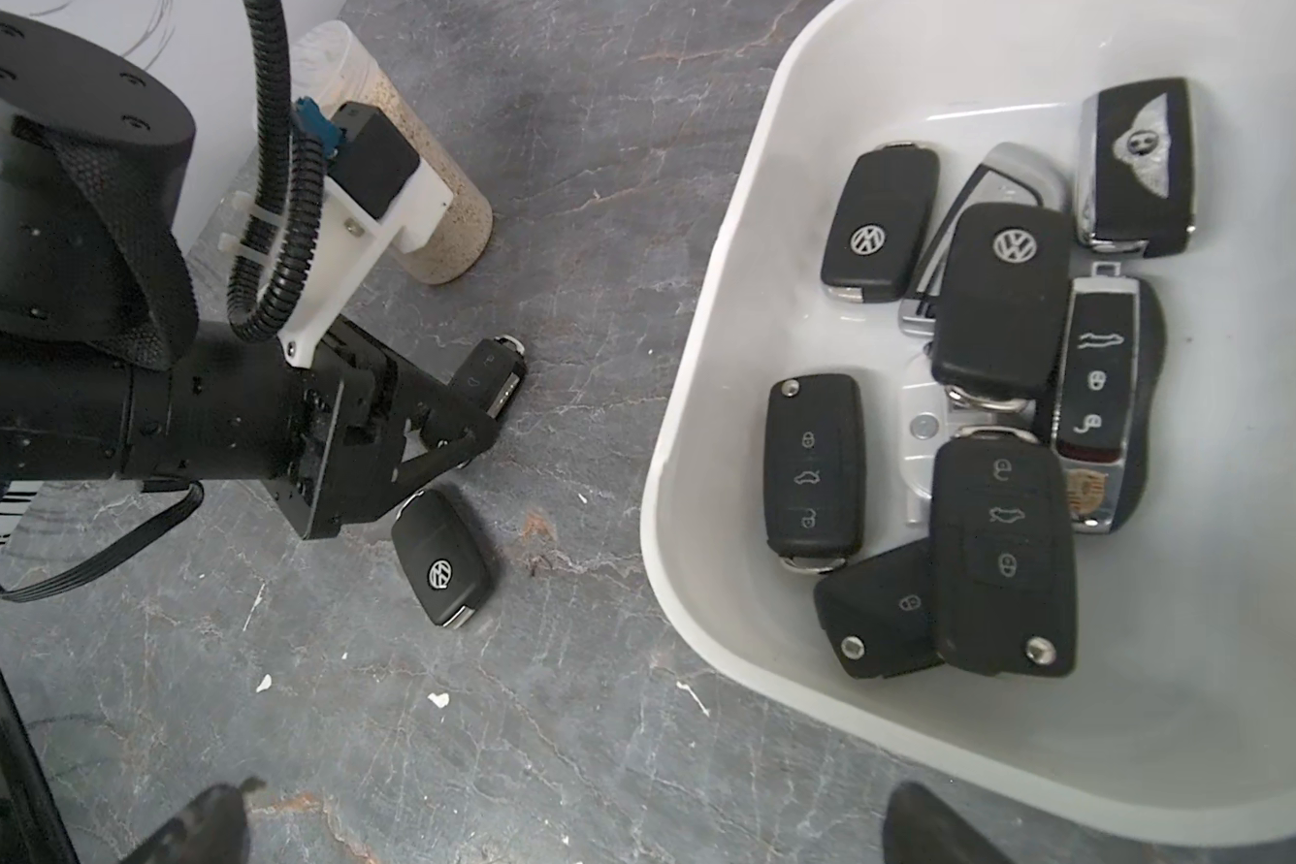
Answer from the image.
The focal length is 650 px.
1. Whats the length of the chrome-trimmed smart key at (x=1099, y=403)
80 mm
